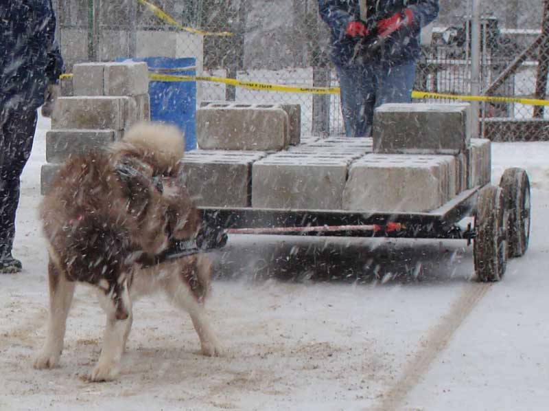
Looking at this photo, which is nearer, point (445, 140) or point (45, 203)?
point (45, 203)

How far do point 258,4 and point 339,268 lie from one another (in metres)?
23.2

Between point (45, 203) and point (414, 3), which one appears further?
point (414, 3)

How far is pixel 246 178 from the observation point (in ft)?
41.7

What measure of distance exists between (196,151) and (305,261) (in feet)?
4.72

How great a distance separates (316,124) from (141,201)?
695 inches

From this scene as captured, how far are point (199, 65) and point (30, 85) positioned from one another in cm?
1424

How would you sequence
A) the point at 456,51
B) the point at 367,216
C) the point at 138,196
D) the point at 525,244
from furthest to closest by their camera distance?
the point at 456,51 → the point at 525,244 → the point at 367,216 → the point at 138,196

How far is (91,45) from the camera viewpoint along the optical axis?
27.1m

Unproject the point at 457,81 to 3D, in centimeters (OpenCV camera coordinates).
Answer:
(249, -168, 2859)

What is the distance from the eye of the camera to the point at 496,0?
40.0m

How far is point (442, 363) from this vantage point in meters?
9.49

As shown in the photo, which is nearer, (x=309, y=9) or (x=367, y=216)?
(x=367, y=216)

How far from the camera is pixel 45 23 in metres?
13.5

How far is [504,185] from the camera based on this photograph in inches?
566

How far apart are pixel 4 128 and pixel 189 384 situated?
16.3 feet

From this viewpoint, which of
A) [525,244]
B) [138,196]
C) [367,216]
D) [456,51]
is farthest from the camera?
[456,51]

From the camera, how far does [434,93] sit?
24.7 meters

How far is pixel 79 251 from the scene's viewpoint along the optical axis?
28.0ft

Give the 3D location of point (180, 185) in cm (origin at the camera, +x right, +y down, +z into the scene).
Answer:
(-43, -9, 970)

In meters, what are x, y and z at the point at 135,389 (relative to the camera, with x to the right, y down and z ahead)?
(-0.57, 0.76, 8.65)

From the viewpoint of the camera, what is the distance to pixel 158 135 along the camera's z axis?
921cm

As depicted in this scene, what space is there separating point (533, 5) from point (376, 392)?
3614cm
